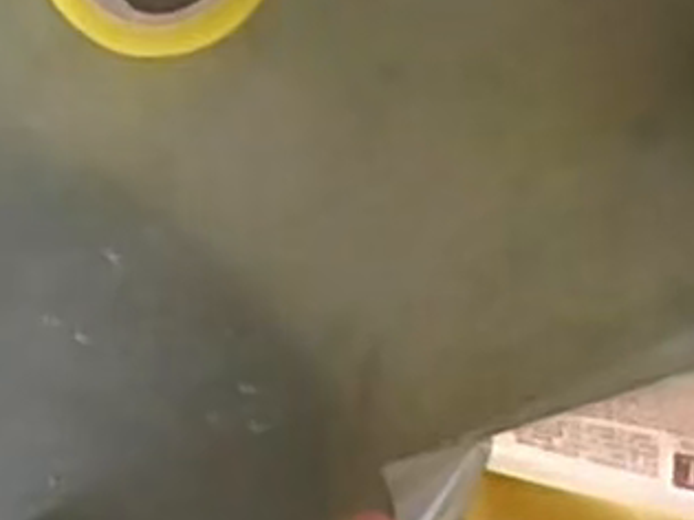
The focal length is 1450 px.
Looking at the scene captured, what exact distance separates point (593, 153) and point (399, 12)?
111 millimetres

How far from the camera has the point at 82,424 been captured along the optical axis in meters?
0.714

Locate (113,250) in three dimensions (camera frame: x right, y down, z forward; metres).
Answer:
(-0.115, -0.005, 0.710)

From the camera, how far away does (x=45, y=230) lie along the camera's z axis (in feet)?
2.323

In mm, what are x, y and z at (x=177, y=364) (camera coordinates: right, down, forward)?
(-83, 52, 711)

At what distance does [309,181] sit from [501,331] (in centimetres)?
11.5

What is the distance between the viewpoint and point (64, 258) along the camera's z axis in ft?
2.330

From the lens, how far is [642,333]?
706 mm

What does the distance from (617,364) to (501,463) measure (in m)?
0.262

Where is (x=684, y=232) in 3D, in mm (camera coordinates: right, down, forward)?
(157, -13, 707)

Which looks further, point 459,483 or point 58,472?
point 58,472

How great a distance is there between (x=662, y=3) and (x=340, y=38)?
0.480 ft

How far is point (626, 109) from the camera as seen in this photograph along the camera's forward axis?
27.24 inches

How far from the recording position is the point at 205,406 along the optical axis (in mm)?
709

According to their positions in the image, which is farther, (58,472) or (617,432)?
(58,472)

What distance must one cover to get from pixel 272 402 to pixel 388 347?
63 mm

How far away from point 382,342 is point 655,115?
16.4 centimetres

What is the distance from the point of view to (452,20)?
68.6cm

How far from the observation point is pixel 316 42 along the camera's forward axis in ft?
2.270

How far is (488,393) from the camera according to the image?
0.701 metres
